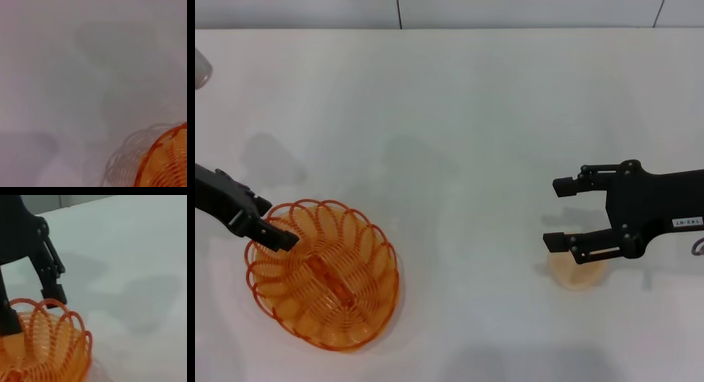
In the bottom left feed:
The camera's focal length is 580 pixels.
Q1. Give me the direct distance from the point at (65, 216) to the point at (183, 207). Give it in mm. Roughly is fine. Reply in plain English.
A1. approx 155 mm

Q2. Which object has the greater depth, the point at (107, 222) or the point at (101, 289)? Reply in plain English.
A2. It would be the point at (107, 222).

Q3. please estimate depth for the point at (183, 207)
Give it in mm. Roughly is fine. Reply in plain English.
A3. Its depth is about 782 mm.

